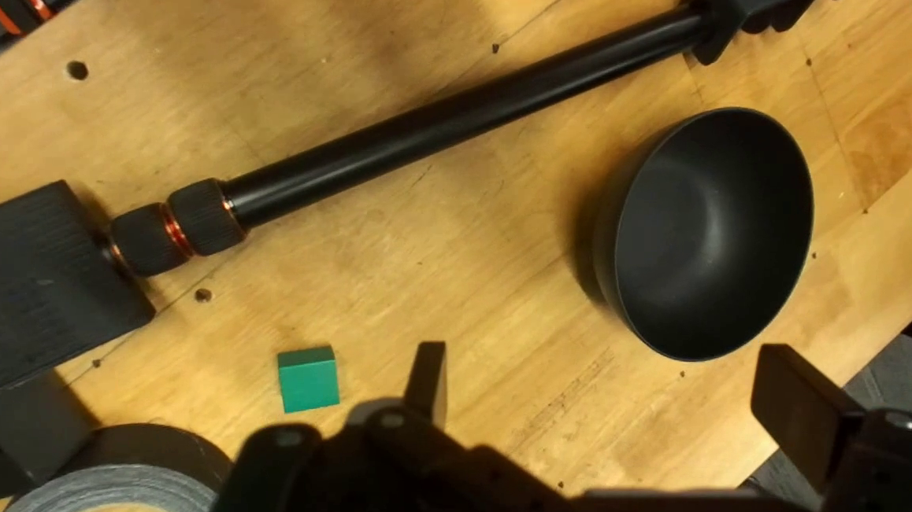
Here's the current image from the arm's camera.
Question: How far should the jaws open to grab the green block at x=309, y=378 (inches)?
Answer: I'd put it at 1.3 inches.

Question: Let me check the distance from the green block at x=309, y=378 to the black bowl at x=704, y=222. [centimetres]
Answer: Around 30.9 centimetres.

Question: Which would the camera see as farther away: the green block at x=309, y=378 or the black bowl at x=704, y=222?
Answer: The black bowl, by depth.

